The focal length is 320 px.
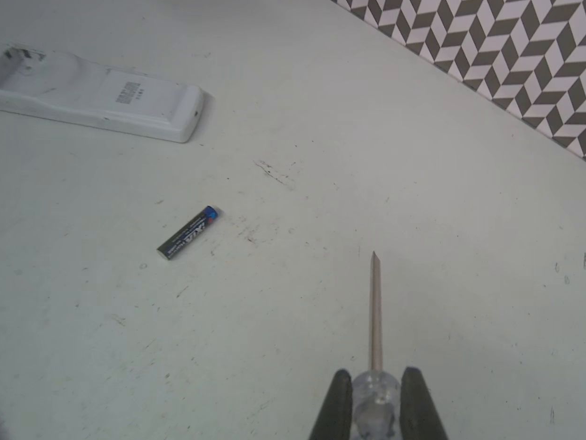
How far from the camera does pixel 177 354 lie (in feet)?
0.681

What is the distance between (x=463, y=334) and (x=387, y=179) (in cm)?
14.2

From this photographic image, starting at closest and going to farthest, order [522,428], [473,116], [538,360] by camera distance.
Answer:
[522,428] → [538,360] → [473,116]

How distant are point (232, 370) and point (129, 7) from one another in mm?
385

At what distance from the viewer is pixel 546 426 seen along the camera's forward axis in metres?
0.184

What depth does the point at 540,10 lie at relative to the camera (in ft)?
0.969

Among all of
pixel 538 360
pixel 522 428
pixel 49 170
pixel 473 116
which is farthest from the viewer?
pixel 473 116

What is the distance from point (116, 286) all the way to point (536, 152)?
1.433 ft

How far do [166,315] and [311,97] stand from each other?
24.0 cm

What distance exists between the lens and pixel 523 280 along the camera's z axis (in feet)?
0.789

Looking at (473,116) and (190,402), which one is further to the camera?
(473,116)

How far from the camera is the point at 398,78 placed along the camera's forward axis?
0.383 metres

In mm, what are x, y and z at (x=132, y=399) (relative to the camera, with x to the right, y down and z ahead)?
(-81, 89, 196)

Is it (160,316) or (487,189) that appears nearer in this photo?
(160,316)

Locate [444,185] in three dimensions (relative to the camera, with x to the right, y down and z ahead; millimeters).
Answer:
(154, -33, 292)

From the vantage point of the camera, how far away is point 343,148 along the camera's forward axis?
0.307 meters

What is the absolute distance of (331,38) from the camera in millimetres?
415

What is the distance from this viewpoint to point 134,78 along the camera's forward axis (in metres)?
0.310

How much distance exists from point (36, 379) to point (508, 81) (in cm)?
50.1

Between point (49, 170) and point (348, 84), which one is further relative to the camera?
point (348, 84)

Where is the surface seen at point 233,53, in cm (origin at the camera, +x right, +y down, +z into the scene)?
(-6.0, -17.3, 37.0)

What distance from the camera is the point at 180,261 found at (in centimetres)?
23.8

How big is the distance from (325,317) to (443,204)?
0.155m
